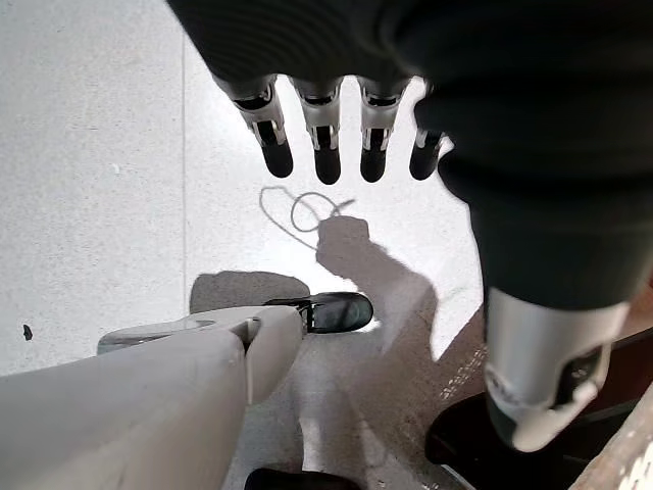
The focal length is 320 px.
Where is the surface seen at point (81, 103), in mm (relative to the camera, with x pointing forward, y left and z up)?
(550, 434, 275)

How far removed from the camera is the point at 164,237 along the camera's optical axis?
1.803 ft

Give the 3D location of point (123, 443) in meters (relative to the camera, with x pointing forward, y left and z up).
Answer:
(0.117, 0.076, -0.066)

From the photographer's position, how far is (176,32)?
0.56m

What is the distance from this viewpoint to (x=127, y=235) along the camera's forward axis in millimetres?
547

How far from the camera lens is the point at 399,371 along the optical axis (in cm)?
55.3

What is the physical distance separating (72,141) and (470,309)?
0.74 m

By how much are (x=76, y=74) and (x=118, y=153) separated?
0.16 metres

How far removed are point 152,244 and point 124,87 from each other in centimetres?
27.7

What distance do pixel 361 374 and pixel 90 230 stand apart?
1.719 feet

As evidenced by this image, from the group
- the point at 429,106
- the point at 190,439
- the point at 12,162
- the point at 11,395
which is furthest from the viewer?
the point at 12,162

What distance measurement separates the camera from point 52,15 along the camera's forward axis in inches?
21.67

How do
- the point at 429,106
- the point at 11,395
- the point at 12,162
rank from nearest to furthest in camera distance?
the point at 429,106, the point at 11,395, the point at 12,162

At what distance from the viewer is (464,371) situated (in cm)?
55.3

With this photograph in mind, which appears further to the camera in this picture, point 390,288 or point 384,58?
point 390,288

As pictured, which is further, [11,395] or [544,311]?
[11,395]

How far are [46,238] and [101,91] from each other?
269 millimetres

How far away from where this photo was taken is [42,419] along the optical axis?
11.3 centimetres

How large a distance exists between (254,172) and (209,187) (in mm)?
82

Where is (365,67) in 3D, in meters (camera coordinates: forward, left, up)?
(0.081, -0.008, 0.050)

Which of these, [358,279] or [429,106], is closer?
[429,106]

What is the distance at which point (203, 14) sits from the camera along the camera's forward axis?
7.1 cm

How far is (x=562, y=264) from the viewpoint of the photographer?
2.49 inches
